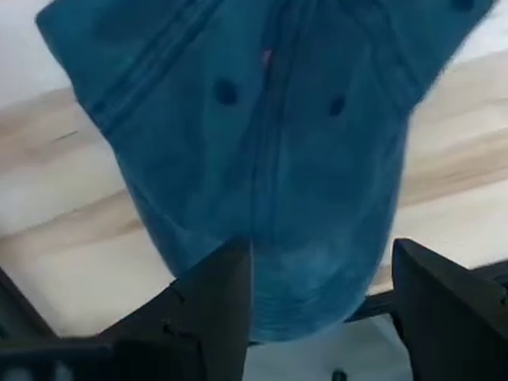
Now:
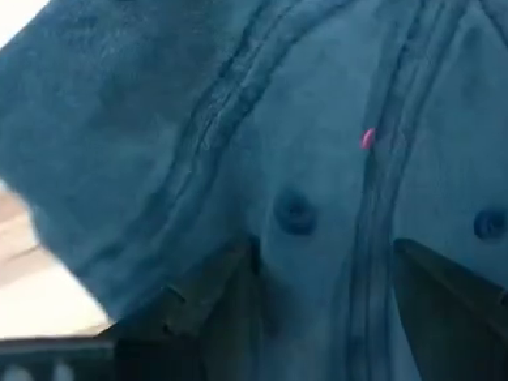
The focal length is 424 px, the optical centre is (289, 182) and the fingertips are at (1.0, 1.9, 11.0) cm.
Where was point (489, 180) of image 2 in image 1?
[335, 81]
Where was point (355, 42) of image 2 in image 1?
out of view
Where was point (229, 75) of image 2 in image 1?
[181, 16]
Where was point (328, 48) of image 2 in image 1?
[243, 2]
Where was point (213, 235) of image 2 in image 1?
[166, 110]
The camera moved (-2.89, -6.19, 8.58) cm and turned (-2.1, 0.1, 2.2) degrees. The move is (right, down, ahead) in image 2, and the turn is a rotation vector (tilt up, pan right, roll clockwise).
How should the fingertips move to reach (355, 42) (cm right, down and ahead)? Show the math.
Match in image 1: out of view, so can't triangulate
Depth by eye ≈ 10.5 cm
Right of the camera = (x - centre x) × depth / focal length = (355 - 289) × 10.5 / 424 = 1.6 cm
Down from the camera = (y - centre y) × depth / focal length = (42 - 182) × 10.5 / 424 = -3.5 cm
Offset = (right, down, depth) - fingertips = (1.6, -3.5, 10.5) - (1.0, 1.9, 11.0) = (0.6, -5.4, -0.5) cm
Between the fingers? no
